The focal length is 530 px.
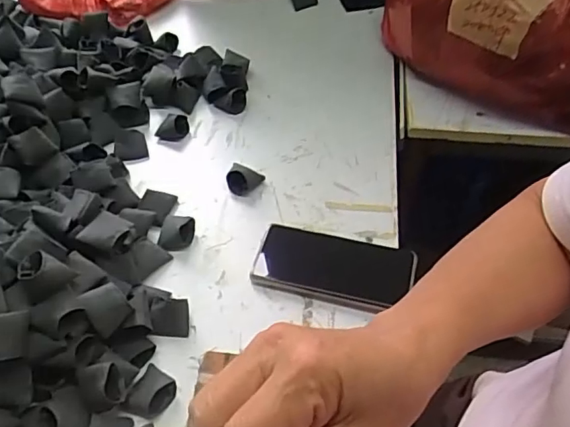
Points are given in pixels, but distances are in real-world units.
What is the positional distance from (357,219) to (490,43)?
10.02 inches

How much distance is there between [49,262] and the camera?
0.447 meters

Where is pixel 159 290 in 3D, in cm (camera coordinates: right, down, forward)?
(-12.8, 7.9, 54.1)

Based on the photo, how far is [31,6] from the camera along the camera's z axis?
84.2 centimetres

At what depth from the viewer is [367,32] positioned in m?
0.846

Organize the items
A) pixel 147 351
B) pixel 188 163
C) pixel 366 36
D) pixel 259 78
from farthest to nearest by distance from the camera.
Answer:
1. pixel 366 36
2. pixel 259 78
3. pixel 188 163
4. pixel 147 351

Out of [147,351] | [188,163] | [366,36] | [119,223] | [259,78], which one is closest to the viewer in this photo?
[147,351]

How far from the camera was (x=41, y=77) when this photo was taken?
26.23 inches

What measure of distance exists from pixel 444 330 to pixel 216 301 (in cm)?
31.5

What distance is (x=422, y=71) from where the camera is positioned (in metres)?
0.738

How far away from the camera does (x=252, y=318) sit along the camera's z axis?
1.708 feet

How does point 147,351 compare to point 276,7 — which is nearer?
point 147,351

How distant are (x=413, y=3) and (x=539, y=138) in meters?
0.236

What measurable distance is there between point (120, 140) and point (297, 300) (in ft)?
1.036

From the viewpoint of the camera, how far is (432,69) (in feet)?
2.334

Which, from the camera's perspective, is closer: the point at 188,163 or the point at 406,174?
the point at 188,163

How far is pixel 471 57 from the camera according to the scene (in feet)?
2.087

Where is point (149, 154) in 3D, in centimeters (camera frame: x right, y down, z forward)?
(-17.3, -7.6, 67.6)

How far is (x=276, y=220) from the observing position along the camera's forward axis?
23.57 inches

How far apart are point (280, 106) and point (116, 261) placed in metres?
0.332

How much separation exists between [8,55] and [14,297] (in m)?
0.421

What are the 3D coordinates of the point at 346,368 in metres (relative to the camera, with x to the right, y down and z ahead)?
(0.024, 0.061, 0.209)

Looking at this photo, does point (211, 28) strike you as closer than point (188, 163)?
No
